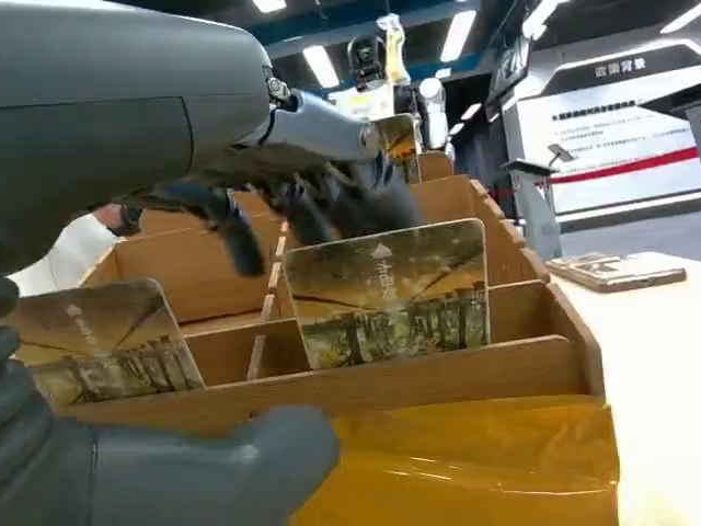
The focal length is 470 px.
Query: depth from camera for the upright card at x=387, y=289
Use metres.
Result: Approximately 0.13m.
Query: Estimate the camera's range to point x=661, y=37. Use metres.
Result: Approximately 3.94m.
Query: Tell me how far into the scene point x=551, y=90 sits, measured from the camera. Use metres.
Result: Approximately 4.26m.
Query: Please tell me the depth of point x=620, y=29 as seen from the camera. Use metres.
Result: Approximately 3.99m.
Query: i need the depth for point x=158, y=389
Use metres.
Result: Approximately 0.14m.
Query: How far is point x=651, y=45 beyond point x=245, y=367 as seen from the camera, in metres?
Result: Approximately 3.80m.
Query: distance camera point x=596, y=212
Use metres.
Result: Approximately 4.21m.
